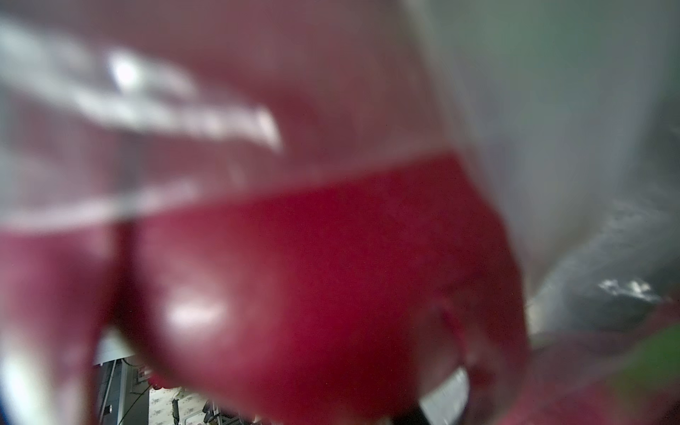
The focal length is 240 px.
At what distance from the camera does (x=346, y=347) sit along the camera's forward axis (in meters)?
0.07

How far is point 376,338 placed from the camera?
87mm

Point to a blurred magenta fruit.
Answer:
[330, 276]

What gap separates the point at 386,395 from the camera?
6.3cm

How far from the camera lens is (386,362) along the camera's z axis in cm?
8.3

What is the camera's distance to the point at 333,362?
0.07 m

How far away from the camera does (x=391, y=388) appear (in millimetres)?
77

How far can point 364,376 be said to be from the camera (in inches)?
3.09
